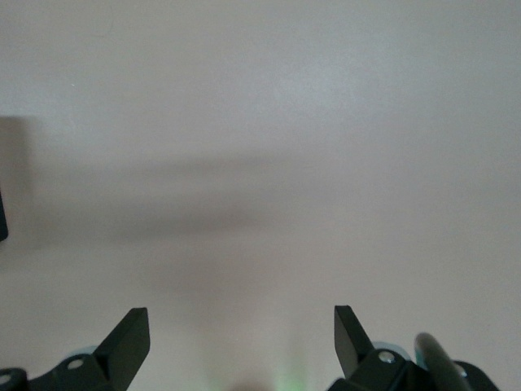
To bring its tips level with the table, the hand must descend 41.8cm.
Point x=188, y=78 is 0.0cm above the table.
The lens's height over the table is 56.3cm.
